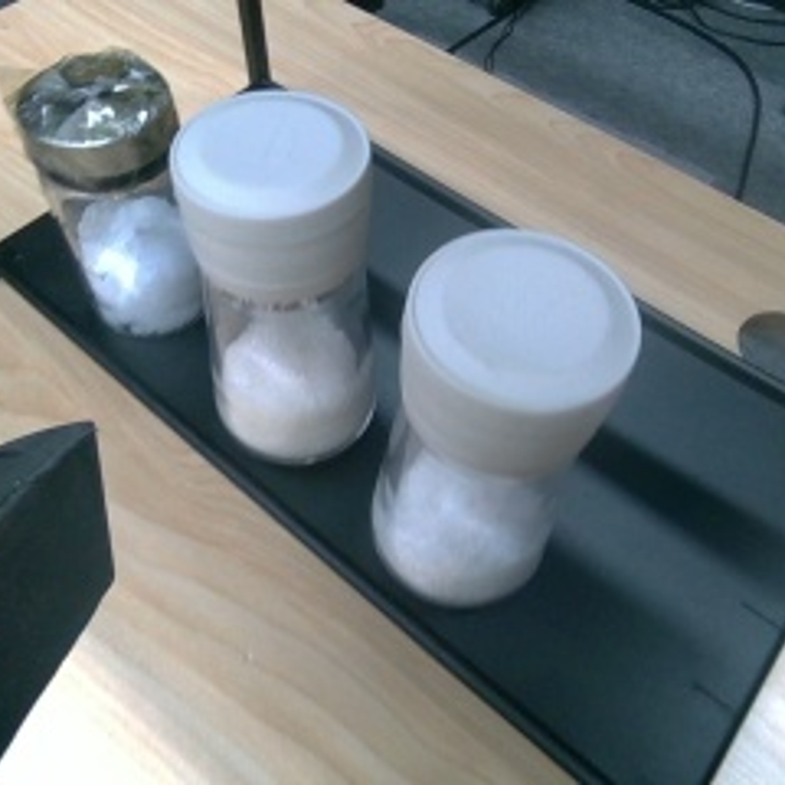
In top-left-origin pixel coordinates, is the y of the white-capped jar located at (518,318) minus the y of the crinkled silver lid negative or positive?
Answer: Positive.
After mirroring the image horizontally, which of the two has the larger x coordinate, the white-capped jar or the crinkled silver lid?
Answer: The crinkled silver lid.
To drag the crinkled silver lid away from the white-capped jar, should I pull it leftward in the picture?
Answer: Yes.
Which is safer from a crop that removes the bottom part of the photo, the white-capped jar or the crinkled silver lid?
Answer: The crinkled silver lid.
